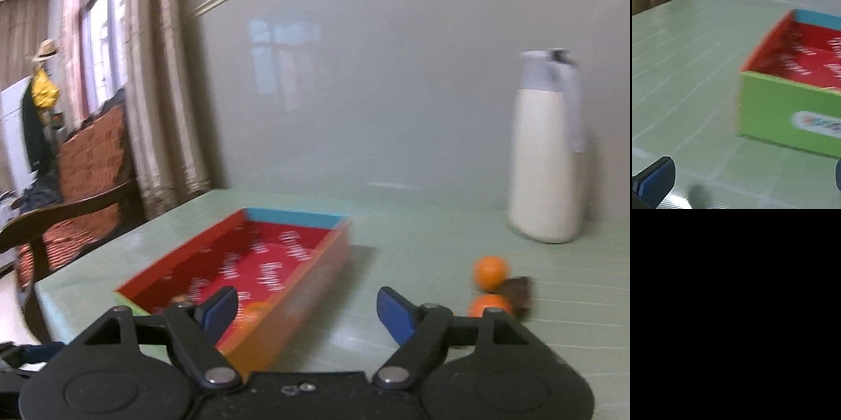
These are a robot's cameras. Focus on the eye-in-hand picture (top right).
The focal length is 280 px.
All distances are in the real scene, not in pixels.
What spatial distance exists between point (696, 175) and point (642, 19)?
40.7cm

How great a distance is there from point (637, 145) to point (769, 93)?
0.109 meters

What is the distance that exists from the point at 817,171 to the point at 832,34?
0.256 meters

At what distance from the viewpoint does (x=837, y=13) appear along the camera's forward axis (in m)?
0.590

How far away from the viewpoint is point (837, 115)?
0.188 metres

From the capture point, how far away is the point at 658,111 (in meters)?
0.251

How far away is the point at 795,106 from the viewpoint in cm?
19.6

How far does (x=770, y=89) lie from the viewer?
0.196 meters

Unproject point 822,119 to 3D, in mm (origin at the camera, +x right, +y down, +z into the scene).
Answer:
(62, 11, 194)

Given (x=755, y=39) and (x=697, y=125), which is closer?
(x=697, y=125)

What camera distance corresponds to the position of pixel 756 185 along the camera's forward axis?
0.181m

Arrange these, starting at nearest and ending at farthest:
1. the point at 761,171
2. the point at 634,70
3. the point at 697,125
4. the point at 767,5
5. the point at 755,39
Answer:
the point at 761,171, the point at 697,125, the point at 634,70, the point at 755,39, the point at 767,5

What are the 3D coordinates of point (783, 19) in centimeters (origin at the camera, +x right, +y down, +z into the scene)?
(5.8, -10.5, 33.1)

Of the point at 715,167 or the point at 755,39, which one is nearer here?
the point at 715,167

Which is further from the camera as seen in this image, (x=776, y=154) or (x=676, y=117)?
(x=676, y=117)

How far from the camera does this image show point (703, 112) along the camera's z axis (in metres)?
0.255

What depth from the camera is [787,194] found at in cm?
17.5

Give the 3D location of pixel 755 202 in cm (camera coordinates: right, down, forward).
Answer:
(1.1, 6.2, 16.9)

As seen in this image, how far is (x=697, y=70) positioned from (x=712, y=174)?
0.540 feet

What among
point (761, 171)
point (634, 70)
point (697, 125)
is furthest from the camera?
point (634, 70)

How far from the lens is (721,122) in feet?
0.800

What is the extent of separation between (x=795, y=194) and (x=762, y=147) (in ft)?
0.171

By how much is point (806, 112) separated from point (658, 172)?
0.118 m
